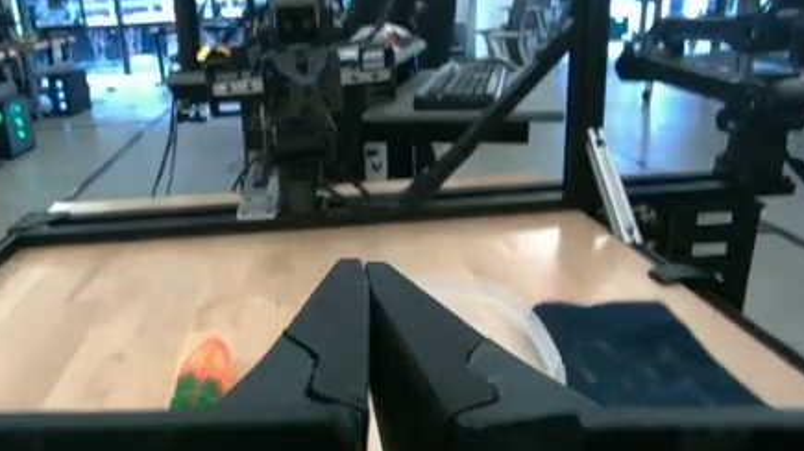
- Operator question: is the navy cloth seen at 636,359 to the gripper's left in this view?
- Nope
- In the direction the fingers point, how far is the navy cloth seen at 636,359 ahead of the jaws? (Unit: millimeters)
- 275 mm
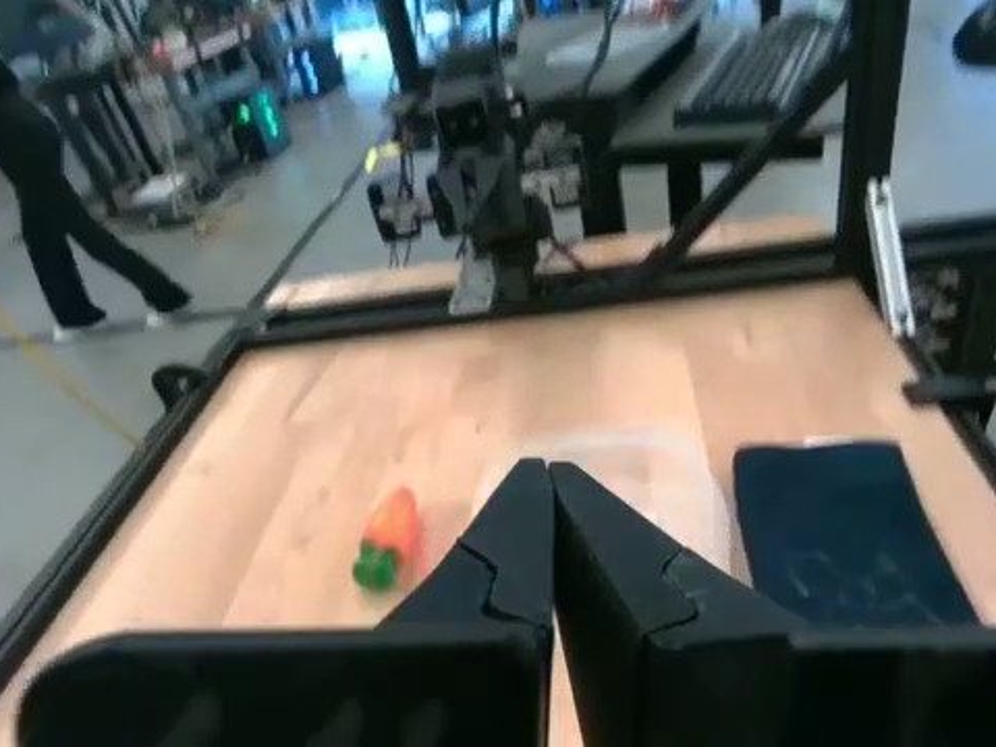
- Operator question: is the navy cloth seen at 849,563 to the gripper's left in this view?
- Nope
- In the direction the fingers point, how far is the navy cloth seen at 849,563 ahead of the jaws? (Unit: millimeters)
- 266 mm
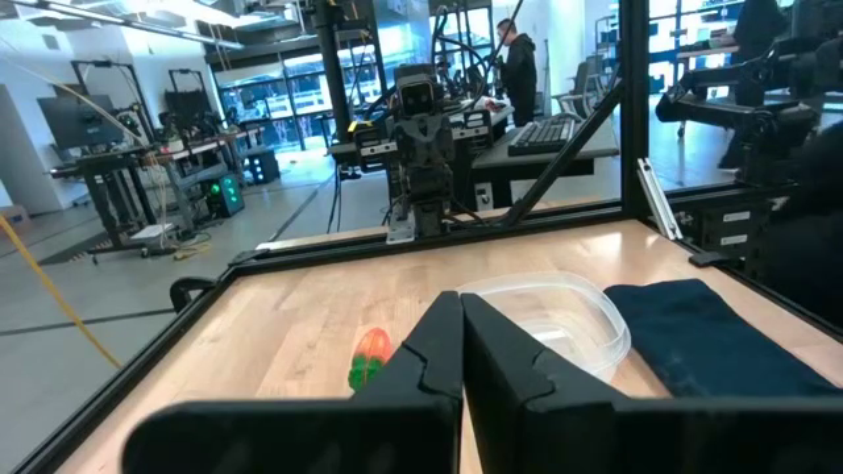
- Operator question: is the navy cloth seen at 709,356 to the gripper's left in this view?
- Nope
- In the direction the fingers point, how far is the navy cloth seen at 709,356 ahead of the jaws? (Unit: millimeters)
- 224 mm
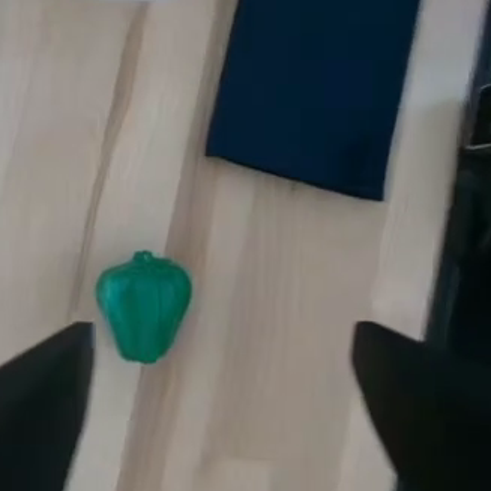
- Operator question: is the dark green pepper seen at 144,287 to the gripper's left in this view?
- Yep
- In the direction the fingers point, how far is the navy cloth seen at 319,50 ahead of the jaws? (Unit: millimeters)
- 222 mm
